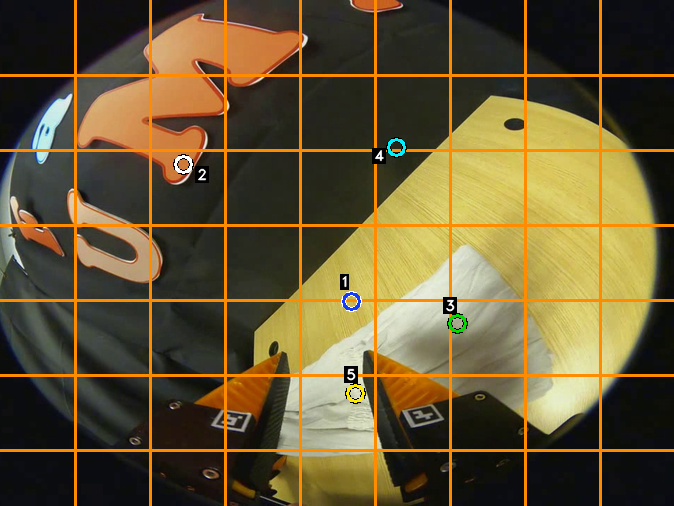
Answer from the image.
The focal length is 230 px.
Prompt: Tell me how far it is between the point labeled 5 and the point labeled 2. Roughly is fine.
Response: 19 inches

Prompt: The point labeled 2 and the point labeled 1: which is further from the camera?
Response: the point labeled 1

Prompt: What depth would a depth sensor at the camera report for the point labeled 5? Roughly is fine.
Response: 11 inches

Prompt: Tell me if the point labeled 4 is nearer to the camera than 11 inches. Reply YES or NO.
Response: NO

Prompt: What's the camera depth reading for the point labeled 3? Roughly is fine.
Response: 8 inches

